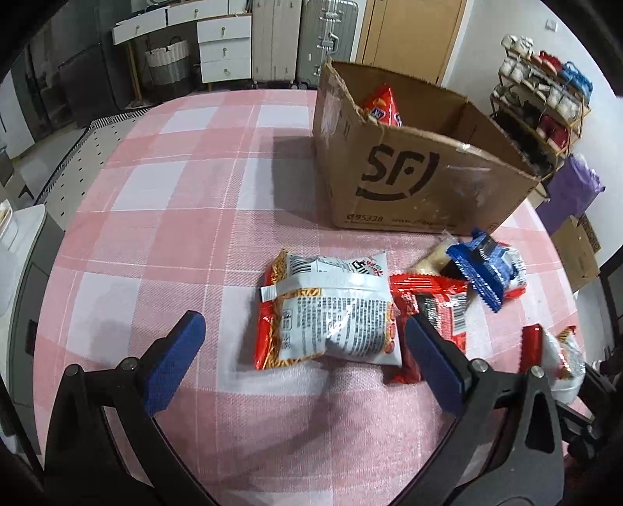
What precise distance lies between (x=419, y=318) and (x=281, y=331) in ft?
0.234

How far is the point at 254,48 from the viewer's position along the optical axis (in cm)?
110.1

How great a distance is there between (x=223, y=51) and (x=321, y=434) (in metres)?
1.720

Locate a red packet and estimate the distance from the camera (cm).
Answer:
(435, 299), 13.6 cm

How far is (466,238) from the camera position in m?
0.217

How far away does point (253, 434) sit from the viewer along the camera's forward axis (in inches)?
4.52

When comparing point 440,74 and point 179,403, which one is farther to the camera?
point 440,74

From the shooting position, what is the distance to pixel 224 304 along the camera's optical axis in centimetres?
16.2

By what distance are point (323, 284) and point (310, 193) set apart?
12.1 centimetres

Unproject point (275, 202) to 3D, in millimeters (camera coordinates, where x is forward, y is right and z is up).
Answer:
(218, -27, 40)

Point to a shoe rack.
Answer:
(545,101)

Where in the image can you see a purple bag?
[572,194]

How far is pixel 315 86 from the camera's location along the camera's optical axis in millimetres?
1382

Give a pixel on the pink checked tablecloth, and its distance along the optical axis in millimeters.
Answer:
(187, 241), 186 millimeters

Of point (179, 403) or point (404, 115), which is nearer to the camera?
point (179, 403)

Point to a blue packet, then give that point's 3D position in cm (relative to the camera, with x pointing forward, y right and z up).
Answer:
(483,268), at (15.1, 13.9, -1.7)

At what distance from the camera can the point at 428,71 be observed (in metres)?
1.700

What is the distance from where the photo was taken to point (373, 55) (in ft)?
5.191

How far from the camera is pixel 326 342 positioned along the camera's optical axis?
11.9cm

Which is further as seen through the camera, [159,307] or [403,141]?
[159,307]

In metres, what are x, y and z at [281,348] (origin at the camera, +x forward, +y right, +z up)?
(0.121, -0.013, -0.055)

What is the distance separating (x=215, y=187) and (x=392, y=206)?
0.166 meters
